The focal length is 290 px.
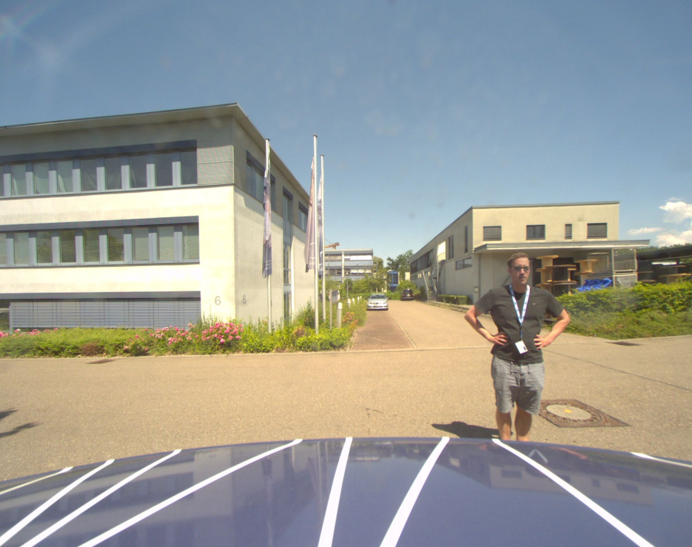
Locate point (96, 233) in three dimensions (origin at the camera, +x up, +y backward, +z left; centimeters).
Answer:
(180, -1341, 1139)

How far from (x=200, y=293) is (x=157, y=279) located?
2.13m

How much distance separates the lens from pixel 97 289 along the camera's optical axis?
12960 millimetres

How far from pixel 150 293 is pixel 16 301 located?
7.12m

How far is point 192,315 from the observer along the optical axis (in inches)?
486

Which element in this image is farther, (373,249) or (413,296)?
(373,249)

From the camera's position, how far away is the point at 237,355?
817 centimetres

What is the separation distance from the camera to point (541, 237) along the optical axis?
2599 cm

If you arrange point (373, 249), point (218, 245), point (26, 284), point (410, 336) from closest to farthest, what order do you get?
1. point (410, 336)
2. point (218, 245)
3. point (26, 284)
4. point (373, 249)

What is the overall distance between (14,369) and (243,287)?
704cm

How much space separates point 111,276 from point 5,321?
31.6 ft

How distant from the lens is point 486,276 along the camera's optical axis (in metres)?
26.3

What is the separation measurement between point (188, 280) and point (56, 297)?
6700mm

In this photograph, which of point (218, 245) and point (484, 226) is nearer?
point (218, 245)

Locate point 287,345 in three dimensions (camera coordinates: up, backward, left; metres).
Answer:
(-2.23, -8.63, 1.78)

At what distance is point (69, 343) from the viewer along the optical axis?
8942 millimetres

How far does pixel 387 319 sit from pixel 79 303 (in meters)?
15.1

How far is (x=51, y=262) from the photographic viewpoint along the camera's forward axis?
13.5 metres

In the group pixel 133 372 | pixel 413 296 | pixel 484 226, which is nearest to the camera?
pixel 133 372

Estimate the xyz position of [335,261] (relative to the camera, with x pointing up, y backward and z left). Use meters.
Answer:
(2.35, -60.94, 2.03)

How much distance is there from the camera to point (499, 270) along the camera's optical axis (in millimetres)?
26177

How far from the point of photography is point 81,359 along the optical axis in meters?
8.56

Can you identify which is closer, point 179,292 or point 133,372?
point 133,372
